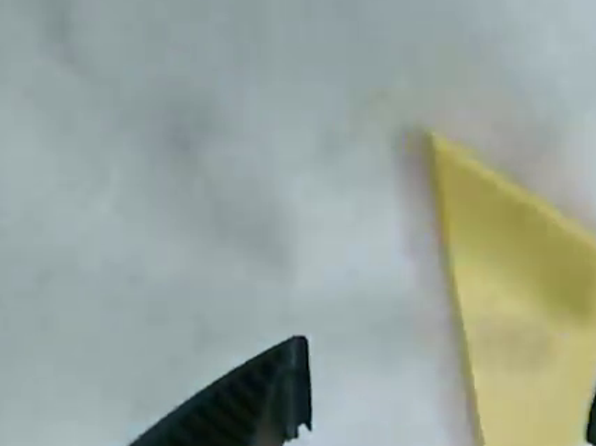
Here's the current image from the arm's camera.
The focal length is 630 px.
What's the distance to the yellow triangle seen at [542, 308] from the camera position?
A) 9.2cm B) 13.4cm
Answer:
B) 13.4cm
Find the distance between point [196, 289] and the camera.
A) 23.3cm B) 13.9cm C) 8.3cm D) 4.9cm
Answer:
B) 13.9cm
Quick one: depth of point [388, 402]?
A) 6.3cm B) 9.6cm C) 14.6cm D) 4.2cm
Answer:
C) 14.6cm
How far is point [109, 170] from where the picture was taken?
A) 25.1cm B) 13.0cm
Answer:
B) 13.0cm
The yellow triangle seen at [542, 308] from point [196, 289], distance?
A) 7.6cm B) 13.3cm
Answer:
A) 7.6cm
